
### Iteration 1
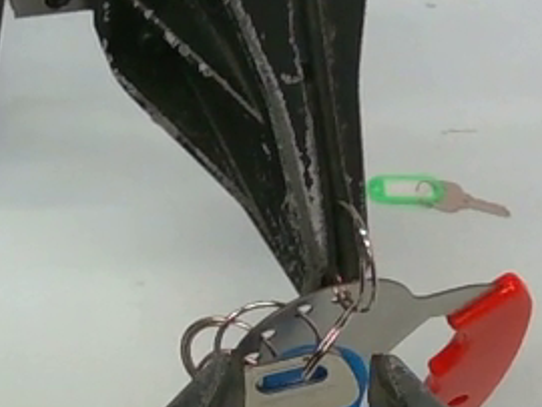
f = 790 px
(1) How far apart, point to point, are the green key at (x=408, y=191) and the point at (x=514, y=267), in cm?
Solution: 8.4
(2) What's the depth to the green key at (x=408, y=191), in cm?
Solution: 50.6
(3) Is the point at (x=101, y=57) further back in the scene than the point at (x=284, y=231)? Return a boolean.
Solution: true
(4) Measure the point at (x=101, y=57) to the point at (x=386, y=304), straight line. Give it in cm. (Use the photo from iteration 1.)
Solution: 44.1

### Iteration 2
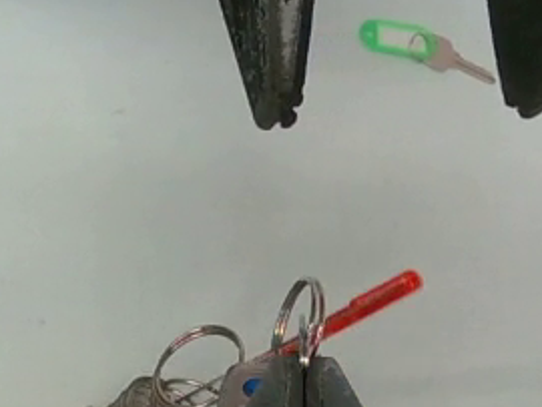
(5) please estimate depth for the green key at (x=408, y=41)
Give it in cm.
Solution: 49.3

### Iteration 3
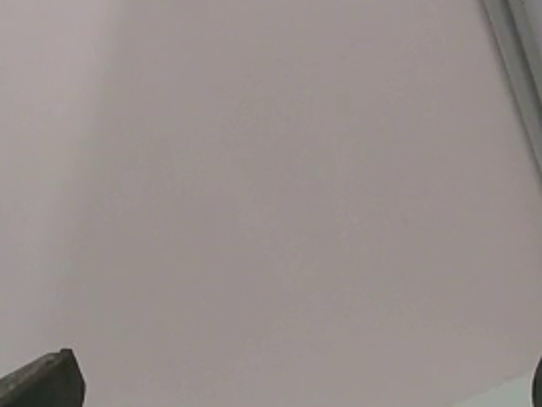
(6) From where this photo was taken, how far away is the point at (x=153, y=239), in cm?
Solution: 77.5
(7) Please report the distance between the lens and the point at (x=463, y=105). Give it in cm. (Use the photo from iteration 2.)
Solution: 48.8
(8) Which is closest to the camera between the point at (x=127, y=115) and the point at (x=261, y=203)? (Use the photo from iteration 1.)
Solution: point at (x=261, y=203)
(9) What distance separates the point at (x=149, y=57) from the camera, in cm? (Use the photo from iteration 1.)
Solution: 19.2
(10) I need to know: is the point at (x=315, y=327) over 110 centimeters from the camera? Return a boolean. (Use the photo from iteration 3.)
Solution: false
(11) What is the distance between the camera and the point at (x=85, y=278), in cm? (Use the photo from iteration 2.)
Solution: 38.8
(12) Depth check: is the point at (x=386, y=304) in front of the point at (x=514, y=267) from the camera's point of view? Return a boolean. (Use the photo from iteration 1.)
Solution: true
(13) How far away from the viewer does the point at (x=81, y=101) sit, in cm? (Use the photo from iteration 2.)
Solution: 42.3
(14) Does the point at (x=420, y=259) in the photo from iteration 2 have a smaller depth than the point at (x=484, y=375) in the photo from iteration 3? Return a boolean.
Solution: true
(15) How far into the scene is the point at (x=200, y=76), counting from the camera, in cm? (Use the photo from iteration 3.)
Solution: 74.1
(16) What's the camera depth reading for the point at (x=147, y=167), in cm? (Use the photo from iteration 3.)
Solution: 75.8
